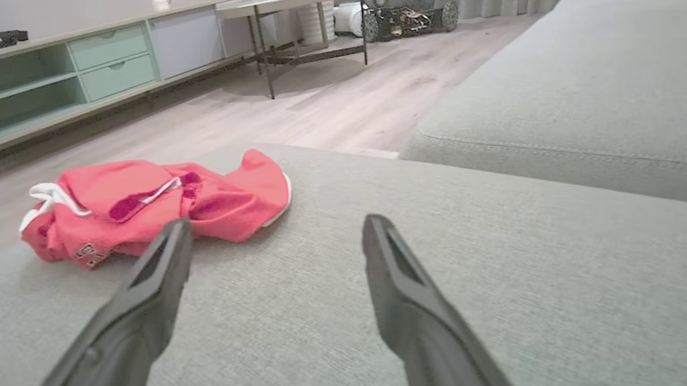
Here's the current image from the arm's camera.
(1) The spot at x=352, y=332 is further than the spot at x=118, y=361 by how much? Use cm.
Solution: 16.8 centimetres.
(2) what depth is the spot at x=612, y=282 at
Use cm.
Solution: 25.0 centimetres.
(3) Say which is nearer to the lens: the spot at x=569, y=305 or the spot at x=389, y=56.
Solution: The spot at x=569, y=305.
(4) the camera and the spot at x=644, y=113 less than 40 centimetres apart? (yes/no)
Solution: No.
